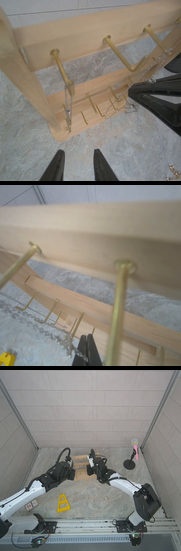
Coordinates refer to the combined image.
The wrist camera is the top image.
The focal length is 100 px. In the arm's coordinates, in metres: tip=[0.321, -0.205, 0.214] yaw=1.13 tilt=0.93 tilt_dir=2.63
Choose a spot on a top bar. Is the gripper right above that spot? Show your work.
Top bar: at (95, 31)
Where the gripper would land: (72, 149)
Error right in the image ≈ 0.005 m
Error up in the image ≈ 0.065 m
Image right, in the arm's axes = (cos(yaw), sin(yaw)) = (cos(1.13), sin(1.13)) = (0.427, 0.904)
Image up, in the arm's axes = (-sin(yaw), cos(yaw)) = (-0.904, 0.427)
Move = error right × image right + error up × image up = 0.005 × (0.427, 0.904) + 0.065 × (-0.904, 0.427) = (-0.057, 0.032) m
Target = tip + move = (0.321, -0.205) + (-0.057, 0.032) = (0.264, -0.173) m
Distance to move = √((-0.057)² + 0.032²) = 0.065 m
Lined up (within 0.02 m)? 0.065 ≥ 0.02, so no
